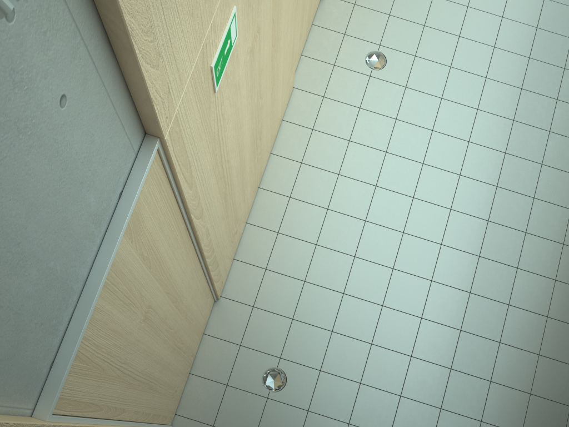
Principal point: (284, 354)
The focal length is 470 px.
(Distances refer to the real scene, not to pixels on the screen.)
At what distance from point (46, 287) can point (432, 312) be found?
9.93 feet

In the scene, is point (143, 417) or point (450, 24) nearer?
point (143, 417)

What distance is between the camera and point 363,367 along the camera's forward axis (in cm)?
365

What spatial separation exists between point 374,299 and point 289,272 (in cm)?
71

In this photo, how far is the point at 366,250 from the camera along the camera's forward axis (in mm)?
3807

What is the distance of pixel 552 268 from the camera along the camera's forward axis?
12.6 feet

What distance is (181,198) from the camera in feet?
6.93

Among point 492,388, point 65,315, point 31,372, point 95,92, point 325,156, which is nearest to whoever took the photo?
point 95,92

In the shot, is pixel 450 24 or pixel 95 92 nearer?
pixel 95 92

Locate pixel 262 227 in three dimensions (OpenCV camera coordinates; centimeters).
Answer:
(-18, -103, 380)

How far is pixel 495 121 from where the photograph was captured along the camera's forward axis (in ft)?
13.3

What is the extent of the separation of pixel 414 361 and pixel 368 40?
2843mm

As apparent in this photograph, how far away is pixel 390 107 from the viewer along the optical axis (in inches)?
159

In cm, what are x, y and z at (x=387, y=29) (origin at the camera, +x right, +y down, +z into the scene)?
(90, -287, 416)

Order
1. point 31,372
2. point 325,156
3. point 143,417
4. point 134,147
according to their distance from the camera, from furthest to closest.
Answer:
point 325,156, point 143,417, point 134,147, point 31,372

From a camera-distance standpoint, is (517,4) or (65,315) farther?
(517,4)

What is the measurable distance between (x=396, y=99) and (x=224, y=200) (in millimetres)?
2190

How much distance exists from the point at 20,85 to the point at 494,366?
3.54 m

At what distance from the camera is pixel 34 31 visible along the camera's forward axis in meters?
1.01

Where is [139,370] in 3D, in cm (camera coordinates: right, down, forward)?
(-72, 7, 232)

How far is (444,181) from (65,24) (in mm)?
3456

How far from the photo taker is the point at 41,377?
1.50 meters

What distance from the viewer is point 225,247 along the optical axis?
10.9ft
